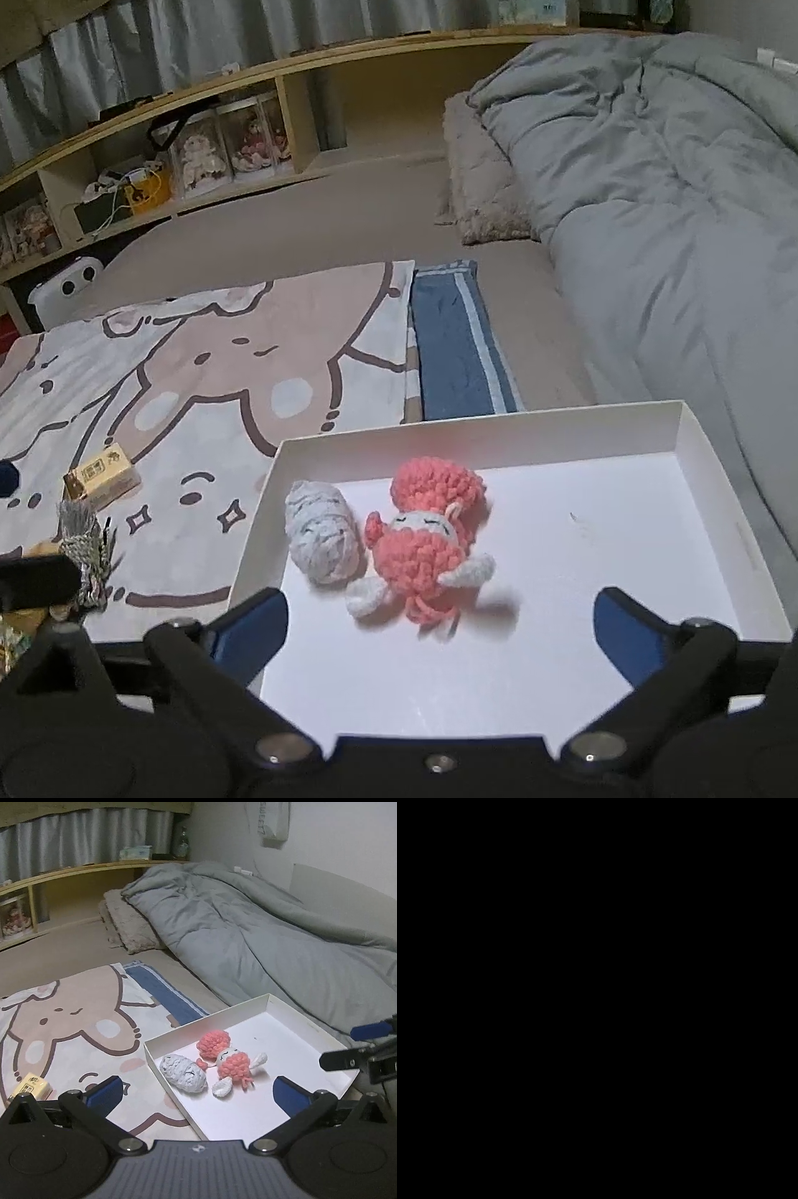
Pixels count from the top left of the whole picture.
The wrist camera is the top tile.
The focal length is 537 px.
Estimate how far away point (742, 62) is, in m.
0.543
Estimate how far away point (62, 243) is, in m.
1.094
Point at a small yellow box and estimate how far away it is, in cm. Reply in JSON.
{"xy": [101, 477], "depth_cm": 43.7}
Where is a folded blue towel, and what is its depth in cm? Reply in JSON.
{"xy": [456, 344], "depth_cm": 55.0}
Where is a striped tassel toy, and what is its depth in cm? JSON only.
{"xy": [84, 547], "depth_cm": 36.9}
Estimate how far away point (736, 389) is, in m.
0.337
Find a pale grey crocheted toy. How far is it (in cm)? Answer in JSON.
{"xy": [320, 532], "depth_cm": 34.6}
